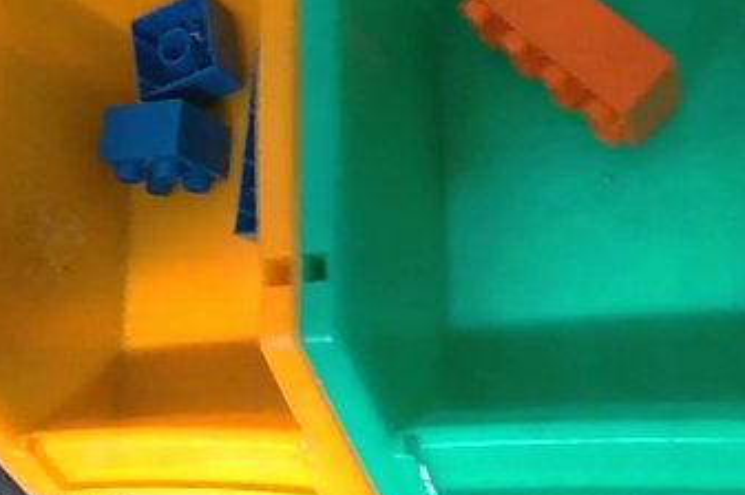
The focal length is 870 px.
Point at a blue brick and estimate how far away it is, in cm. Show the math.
Location: (171, 144)
Endpoints: (100, 148), (228, 148)
Size in pixels = 228 − 100 = 128 px
Real size ≈ 4.2 cm
Distance from the camera = focal length × real size ÷ size in pixels = 870 × 4.2 ÷ 128 = 28.5 cm
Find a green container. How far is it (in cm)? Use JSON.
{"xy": [553, 321], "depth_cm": 24.6}
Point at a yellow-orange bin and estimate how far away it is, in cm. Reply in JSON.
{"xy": [111, 339], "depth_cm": 30.0}
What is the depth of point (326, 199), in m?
0.196
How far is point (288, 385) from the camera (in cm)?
20.4
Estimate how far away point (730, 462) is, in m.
0.189
